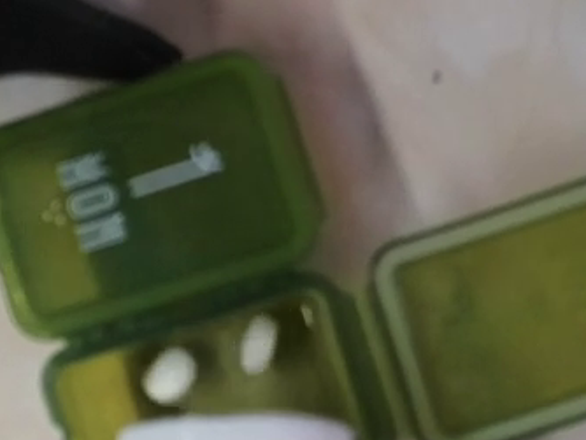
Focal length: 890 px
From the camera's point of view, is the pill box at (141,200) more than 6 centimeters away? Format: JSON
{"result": true}
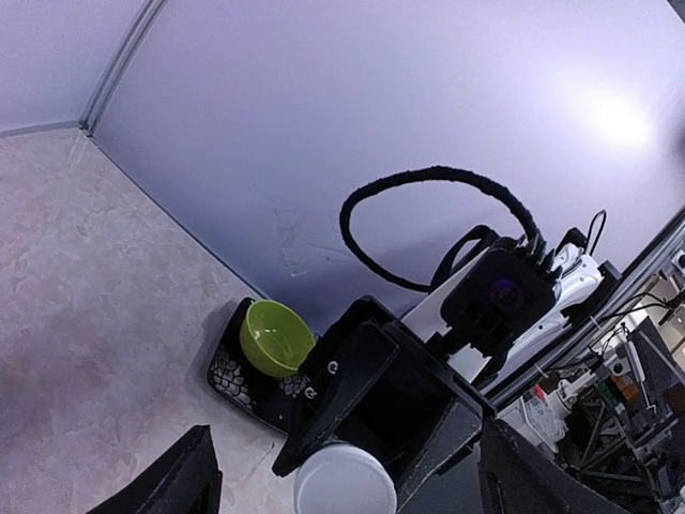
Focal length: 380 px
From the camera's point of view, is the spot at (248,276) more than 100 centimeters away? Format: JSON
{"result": false}
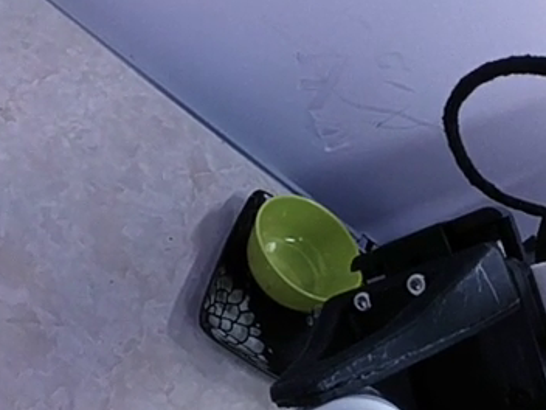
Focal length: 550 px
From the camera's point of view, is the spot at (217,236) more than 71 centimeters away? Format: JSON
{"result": false}
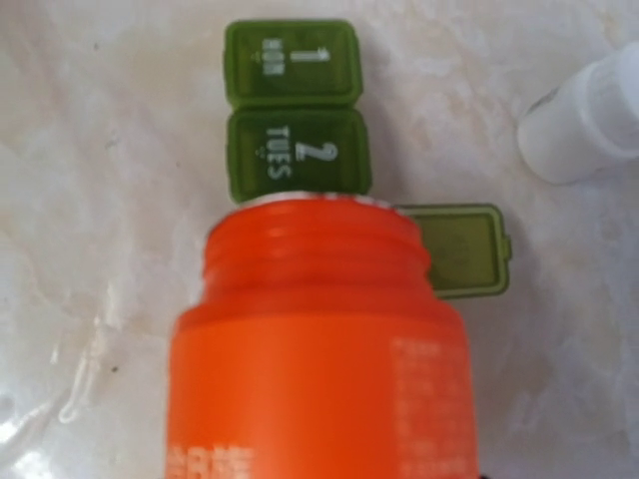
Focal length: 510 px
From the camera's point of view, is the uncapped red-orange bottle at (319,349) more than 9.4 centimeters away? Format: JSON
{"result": false}
